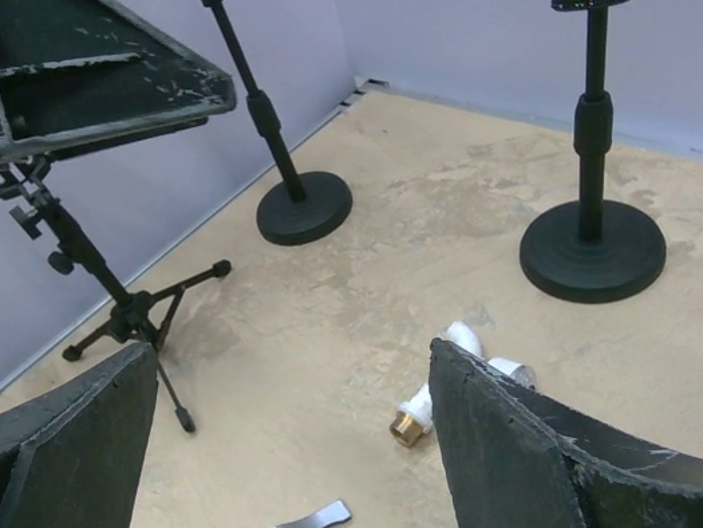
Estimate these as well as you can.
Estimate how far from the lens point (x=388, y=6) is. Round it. 29 inches
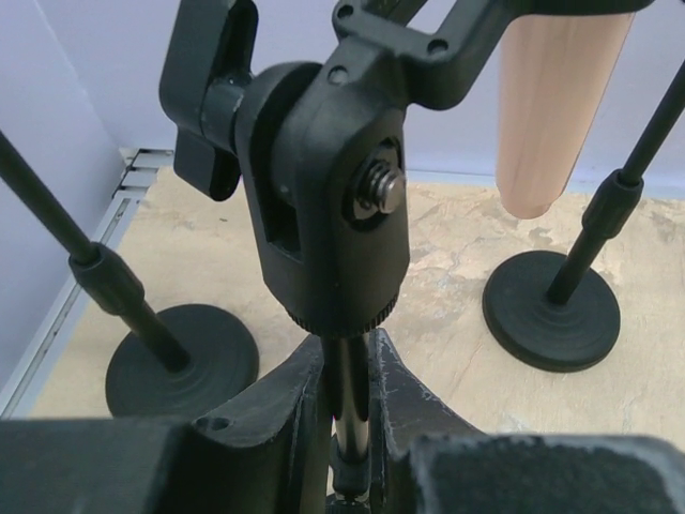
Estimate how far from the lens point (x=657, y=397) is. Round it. 13 inches
